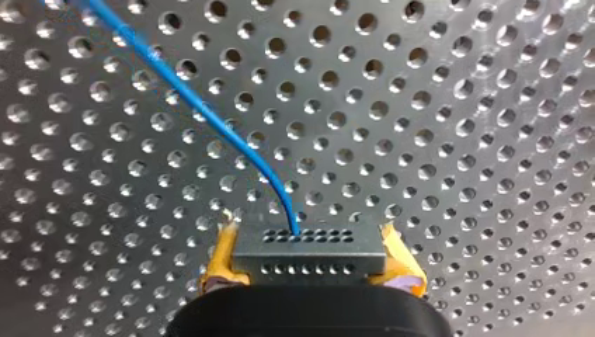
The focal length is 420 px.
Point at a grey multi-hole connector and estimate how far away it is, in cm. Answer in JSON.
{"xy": [336, 254], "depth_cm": 11.2}
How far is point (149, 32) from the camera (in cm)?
17.9
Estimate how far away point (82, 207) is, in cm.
21.9
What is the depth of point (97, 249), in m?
0.235
